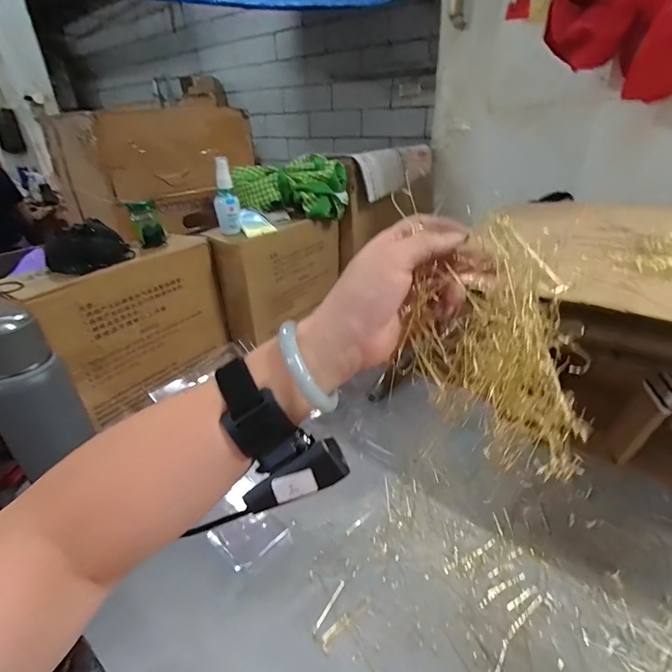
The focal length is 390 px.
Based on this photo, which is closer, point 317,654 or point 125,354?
point 317,654

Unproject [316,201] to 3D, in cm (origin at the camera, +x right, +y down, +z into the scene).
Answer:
(-3.7, -25.6, 74.0)

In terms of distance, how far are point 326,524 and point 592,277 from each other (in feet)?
1.401

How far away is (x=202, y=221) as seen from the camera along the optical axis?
2.807ft

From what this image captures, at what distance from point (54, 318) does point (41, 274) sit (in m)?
0.087

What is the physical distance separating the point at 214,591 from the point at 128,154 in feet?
2.391

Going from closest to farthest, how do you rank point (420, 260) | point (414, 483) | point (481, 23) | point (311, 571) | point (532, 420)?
point (420, 260)
point (532, 420)
point (311, 571)
point (414, 483)
point (481, 23)

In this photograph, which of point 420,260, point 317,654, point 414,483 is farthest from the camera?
point 414,483

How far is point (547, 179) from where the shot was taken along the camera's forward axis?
31.78 inches

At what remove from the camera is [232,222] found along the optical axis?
67.4 cm

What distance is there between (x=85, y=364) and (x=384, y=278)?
0.483 metres

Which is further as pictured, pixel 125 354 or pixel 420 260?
pixel 125 354

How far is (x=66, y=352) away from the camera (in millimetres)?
518

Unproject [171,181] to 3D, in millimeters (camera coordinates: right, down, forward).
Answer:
(-339, -318, 804)

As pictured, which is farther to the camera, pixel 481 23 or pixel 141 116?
pixel 481 23

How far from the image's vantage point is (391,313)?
266 millimetres

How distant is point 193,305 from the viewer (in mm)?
669

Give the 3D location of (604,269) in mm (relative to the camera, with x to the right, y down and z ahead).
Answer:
(309, -76, 449)

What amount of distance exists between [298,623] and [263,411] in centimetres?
28.2

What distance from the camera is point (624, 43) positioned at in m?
0.567

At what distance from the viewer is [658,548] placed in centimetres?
45.9

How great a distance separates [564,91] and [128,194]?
34.26 inches

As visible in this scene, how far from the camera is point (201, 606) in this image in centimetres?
39.2
